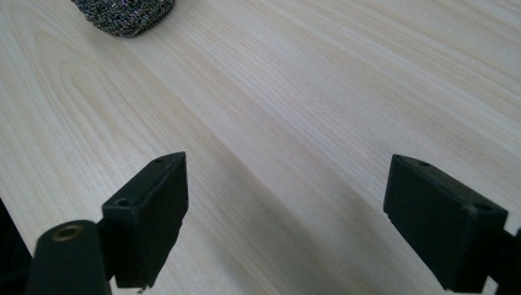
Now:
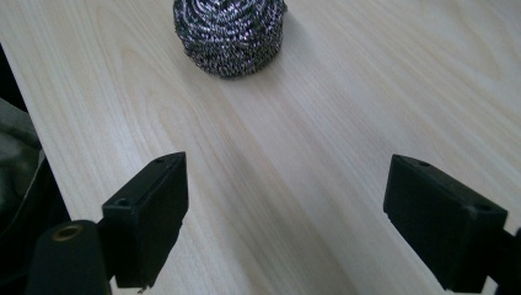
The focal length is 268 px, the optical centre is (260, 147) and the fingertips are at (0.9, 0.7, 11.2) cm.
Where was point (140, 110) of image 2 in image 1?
[55, 80]
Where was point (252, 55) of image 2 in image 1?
[138, 2]
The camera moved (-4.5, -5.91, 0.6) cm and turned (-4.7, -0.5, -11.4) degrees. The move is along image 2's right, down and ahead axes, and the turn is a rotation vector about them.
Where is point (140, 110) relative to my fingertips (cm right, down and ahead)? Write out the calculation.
In image 1: (55, 80)
Lens distortion: small
With the camera's turn undone = (55, 80) rotated by (4.7, 0.5, 11.4) degrees = (72, 16)
Parallax in y = 16 − 110 = -94 px
Pixels from centre = 16 − 147 = -131 px
Depth = (focal length × move down − pixels from centre × move ahead) ÷ parallax = (268 × (-5.91) − (-131) × 0.6) ÷ (-94) = (-1583.88 − (-78.6)) ÷ (-94) = -1505.28 ÷ (-94) = 16.0 cm
Right of the camera = (x − centre x) × depth ÷ focal length = (140 − 260) × 16.0 ÷ 268 = -7.2 cm
Down from the camera = (y − centre y) × depth ÷ focal length = (110 − 147) × 16.0 ÷ 268 = -2.2 cm
From the fingertips = (right, down, depth) − fingertips = (-7.2, -2.2, 16.0) − (0.9, 0.7, 11.2) = (-8.1, -2.9, 4.8) cm
Between the fingers? no
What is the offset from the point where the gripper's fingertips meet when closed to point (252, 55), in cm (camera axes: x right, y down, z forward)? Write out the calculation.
In image 1: (138, 2)
Lens distortion: small
With the camera's turn undone = (138, 2) rotated by (4.7, 0.5, 11.4) degrees = (169, -50)
Parallax in y = -50 − 55 = -105 px
Pixels from centre = -50 − 147 = -197 px
Depth = (focal length × move down − pixels from centre × move ahead) ÷ parallax = (268 × (-5.91) − (-197) × 0.6) ÷ (-105) = (-1583.88 − (-118.2)) ÷ (-105) = -1465.68 ÷ (-105) = 14.0 cm
Right of the camera = (x − centre x) × depth ÷ focal length = (252 − 260) × 14.0 ÷ 268 = -0.4 cm
Down from the camera = (y − centre y) × depth ÷ focal length = (55 − 147) × 14.0 ÷ 268 = -4.8 cm
From the fingertips = (right, down, depth) − fingertips = (-0.4, -4.8, 14.0) − (0.9, 0.7, 11.2) = (-1.3, -5.5, 2.8) cm
Between the fingers? no
